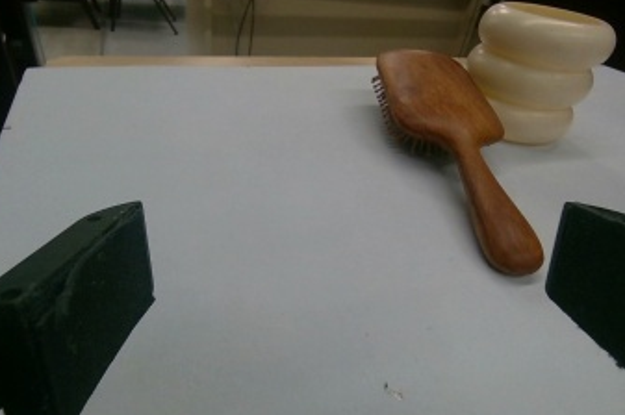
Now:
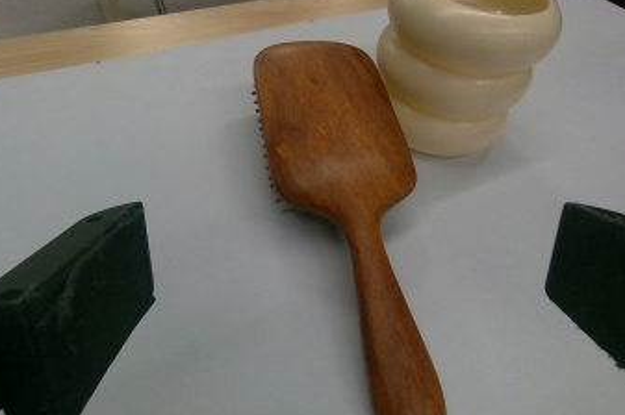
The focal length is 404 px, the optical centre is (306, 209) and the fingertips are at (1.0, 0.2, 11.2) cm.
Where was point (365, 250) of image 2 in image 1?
[469, 157]
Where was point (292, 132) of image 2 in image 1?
[410, 90]
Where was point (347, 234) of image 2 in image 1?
[455, 150]
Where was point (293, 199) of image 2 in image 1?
[414, 127]
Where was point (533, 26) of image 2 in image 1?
[593, 34]
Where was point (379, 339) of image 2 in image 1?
[486, 202]
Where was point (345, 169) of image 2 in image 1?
[453, 111]
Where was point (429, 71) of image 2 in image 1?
[513, 68]
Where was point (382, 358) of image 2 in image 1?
[489, 211]
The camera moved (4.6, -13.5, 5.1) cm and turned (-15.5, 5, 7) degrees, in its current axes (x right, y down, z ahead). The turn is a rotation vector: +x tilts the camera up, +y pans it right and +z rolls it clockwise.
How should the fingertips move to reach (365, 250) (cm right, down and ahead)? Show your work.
In image 1: (469, 157)
Lens distortion: small
Corrected for the turn = (469, 157) rotated by (15.5, -5, -7) degrees = (426, 24)
Disparity in y = 24 - 250 = -226 px
Pixels from centre = 24 - 209 = -185 px
Depth = (focal length * move down - pixels from centre * move ahead) / disparity = (404 * (-13.5) - (-185) * 5.1) / (-226) = (-5454 - (-943.5)) / (-226) = -4510.5 / (-226) = 20.0 cm
Right of the camera = (x - centre x) * depth / focal length = (365 - 306) * 20.0 / 404 = 2.9 cm
Down from the camera = (y - centre y) * depth / focal length = (250 - 209) * 20.0 / 404 = 2.0 cm
From the fingertips = (right, down, depth) - fingertips = (2.9, 2.0, 20.0) - (1.0, 0.2, 11.2) = (1.9, 1.8, 8.8) cm
Would closing now pinch that exact spot? no
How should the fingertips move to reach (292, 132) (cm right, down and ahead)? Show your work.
In image 1: (410, 90)
Lens distortion: small
Corrected for the turn = (410, 90) rotated by (15.5, -5, -7) degrees = (360, -50)
Disparity in y = -50 - 132 = -182 px
Pixels from centre = -50 - 209 = -259 px
Depth = (focal length * move down - pixels from centre * move ahead) / disparity = (404 * (-13.5) - (-259) * 5.1) / (-182) = (-5454 - (-1320.9)) / (-182) = -4133.1 / (-182) = 22.7 cm
Right of the camera = (x - centre x) * depth / focal length = (292 - 306) * 22.7 / 404 = -0.8 cm
Down from the camera = (y - centre y) * depth / focal length = (132 - 209) * 22.7 / 404 = -4.3 cm
From the fingertips = (right, down, depth) - fingertips = (-0.8, -4.3, 22.7) - (1.0, 0.2, 11.2) = (-1.8, -4.5, 11.5) cm
Would closing now pinch that exact spot? no
